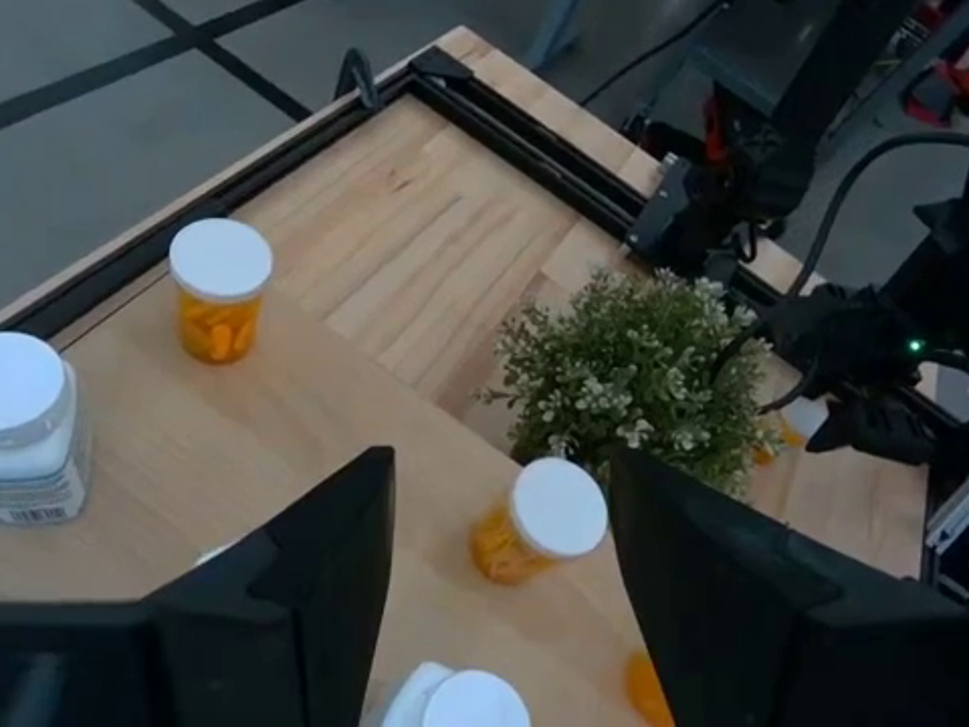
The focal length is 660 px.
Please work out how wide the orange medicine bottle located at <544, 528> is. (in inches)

Somewhere near 1.4 in.

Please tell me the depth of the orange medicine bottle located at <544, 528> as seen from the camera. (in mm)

Depth: 283 mm.

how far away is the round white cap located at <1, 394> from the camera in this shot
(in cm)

About 22.0 cm.

